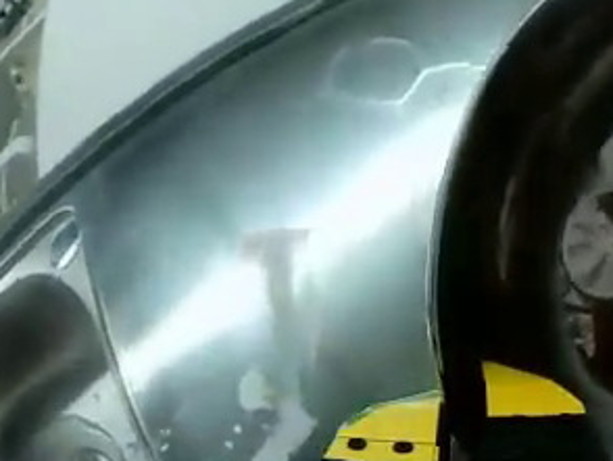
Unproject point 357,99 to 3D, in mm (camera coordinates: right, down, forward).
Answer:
(31, -85, 277)

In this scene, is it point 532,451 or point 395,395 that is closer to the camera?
point 532,451

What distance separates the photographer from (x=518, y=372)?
0.319 feet

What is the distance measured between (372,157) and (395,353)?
0.114m

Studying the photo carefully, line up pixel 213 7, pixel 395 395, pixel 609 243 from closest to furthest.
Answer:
pixel 609 243, pixel 395 395, pixel 213 7

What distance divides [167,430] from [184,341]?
56 millimetres

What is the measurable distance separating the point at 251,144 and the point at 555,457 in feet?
0.849

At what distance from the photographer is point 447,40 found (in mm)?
275

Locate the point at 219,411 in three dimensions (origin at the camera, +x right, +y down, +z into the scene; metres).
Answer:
(-0.053, 0.099, 0.230)

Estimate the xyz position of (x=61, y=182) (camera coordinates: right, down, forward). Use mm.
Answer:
(-216, -34, 338)

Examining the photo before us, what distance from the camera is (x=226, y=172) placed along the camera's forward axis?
0.288 meters

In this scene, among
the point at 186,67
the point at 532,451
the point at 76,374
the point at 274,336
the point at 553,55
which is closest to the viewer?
the point at 532,451

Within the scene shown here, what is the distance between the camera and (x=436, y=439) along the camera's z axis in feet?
0.274

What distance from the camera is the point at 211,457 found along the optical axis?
0.221 meters

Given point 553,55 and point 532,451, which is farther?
point 553,55

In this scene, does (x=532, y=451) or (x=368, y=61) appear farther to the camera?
(x=368, y=61)

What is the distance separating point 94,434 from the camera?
0.253 metres

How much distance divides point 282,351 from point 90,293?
6.27 inches

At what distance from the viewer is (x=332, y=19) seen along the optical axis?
1.038ft

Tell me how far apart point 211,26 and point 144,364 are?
345 millimetres

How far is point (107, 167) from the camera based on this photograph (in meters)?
0.330

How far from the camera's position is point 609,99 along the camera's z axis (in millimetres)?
103

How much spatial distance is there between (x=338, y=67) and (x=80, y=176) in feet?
0.760
